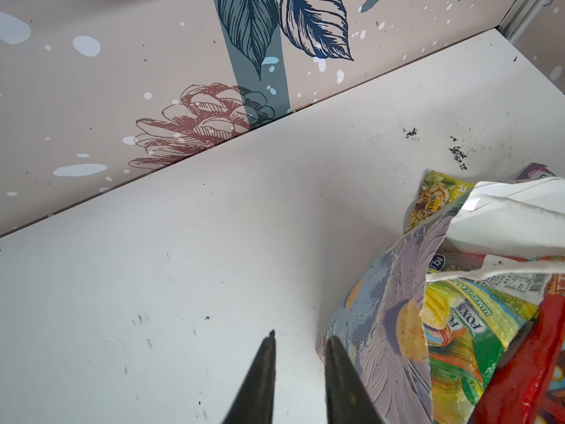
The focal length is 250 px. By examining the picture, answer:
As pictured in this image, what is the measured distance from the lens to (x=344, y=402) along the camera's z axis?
0.212 feet

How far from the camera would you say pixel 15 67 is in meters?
0.286

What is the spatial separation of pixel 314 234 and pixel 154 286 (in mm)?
259

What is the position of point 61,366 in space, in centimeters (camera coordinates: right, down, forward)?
(-30.4, 20.0, 37.7)

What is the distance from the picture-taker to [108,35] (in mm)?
294

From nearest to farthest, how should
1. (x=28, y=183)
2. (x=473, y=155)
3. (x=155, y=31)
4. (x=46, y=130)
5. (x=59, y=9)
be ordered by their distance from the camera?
1. (x=59, y=9)
2. (x=155, y=31)
3. (x=46, y=130)
4. (x=28, y=183)
5. (x=473, y=155)

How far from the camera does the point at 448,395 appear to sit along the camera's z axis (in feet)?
0.630

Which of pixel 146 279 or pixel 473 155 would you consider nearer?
pixel 146 279

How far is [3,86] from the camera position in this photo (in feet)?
0.969

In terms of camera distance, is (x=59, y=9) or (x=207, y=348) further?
(x=207, y=348)

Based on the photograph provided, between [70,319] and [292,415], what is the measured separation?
34.4cm

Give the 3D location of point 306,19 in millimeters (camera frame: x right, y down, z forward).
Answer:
(37, -272, 371)

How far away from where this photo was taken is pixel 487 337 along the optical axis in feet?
0.638

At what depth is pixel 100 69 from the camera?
320 millimetres

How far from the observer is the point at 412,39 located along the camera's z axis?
488mm

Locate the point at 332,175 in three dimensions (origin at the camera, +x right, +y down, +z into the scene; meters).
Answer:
(0.091, -0.061, 0.443)

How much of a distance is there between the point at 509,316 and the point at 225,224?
368mm

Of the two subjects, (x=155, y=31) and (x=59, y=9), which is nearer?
(x=59, y=9)

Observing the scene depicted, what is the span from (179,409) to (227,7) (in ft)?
1.611

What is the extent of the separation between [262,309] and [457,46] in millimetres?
652

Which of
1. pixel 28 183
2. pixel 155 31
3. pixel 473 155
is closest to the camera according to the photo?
pixel 155 31

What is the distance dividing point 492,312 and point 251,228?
0.321 metres

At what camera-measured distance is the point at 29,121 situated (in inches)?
13.19
